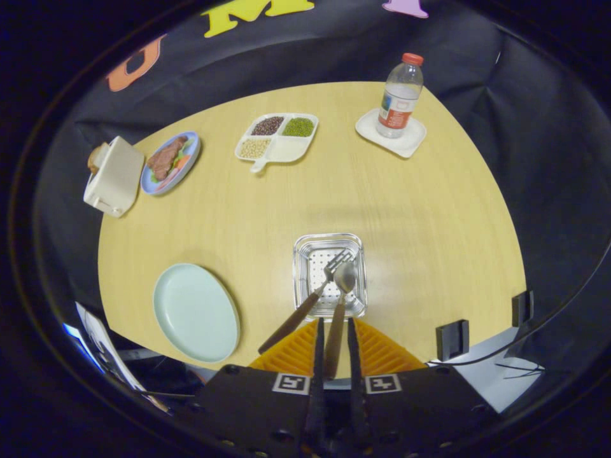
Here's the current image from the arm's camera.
(1) What depth would a depth sensor at the camera report for the spot at (x=509, y=255)? Round it.
Solution: 24 centimeters
(2) Can you tell how far the spot at (x=386, y=317) is from the camera? Round it.
Solution: 26 centimeters
(3) Let me check the distance from the spot at (x=384, y=213) to the spot at (x=509, y=255). Round it.
Solution: 28 centimeters
(4) need distance the spot at (x=340, y=97) to the spot at (x=212, y=192)
Round it.
Solution: 44 centimeters
(5) The spot at (x=340, y=97) is how far from the camera? Round it.
Solution: 45 centimeters
(6) distance camera the spot at (x=384, y=213)
Round it.
Solution: 31 centimeters
